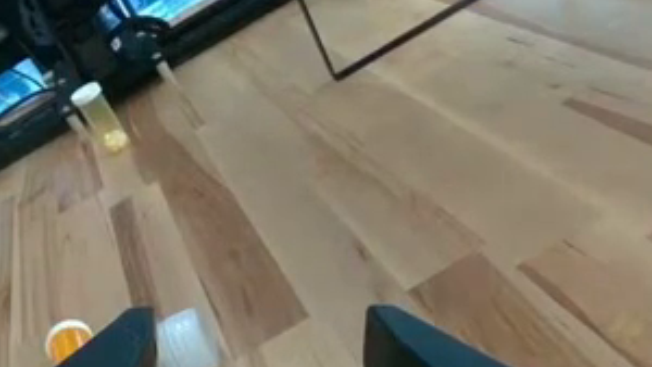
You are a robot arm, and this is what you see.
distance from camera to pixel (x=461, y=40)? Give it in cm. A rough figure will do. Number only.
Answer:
52
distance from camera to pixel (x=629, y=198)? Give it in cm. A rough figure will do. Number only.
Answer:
34
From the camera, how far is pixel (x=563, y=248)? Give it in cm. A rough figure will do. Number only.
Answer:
33
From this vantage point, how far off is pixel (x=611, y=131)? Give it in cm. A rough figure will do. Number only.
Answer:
38
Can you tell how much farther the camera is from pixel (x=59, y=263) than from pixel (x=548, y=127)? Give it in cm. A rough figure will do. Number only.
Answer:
9
